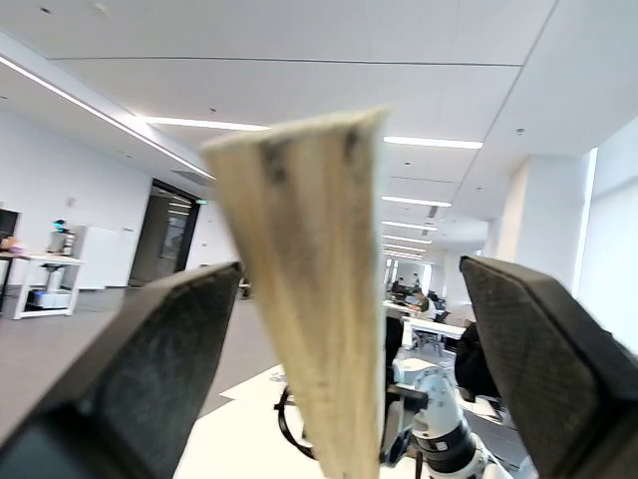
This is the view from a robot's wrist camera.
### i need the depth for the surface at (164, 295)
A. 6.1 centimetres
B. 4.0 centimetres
A

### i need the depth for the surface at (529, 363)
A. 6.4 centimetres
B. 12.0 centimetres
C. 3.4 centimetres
A

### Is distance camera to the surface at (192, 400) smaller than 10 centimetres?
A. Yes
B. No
A

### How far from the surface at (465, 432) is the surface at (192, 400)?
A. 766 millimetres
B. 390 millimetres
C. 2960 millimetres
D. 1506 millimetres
B

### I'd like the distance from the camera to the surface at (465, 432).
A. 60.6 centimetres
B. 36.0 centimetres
B

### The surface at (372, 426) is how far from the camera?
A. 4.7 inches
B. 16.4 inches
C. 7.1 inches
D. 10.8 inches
A

